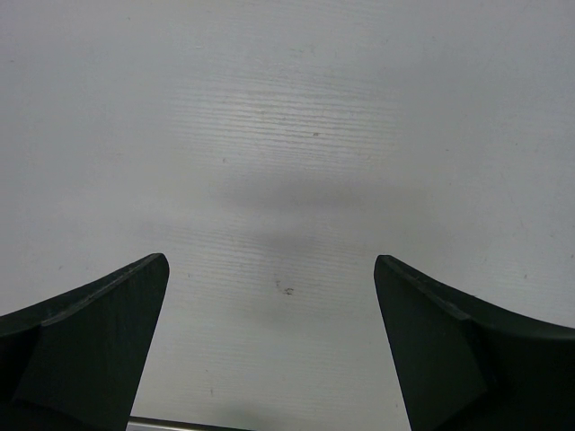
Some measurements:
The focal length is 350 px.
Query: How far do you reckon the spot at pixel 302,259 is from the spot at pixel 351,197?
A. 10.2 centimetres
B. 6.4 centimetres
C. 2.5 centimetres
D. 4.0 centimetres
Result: B
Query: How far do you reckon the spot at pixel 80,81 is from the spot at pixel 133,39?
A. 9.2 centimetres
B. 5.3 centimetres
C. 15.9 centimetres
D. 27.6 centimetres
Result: B
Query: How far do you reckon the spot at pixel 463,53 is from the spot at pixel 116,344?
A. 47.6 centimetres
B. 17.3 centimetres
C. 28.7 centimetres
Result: C
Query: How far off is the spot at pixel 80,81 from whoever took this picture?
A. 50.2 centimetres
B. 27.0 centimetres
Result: B
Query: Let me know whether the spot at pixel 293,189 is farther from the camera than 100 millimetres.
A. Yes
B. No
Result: A
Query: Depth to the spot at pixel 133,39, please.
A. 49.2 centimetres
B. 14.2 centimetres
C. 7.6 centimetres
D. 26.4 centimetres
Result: D
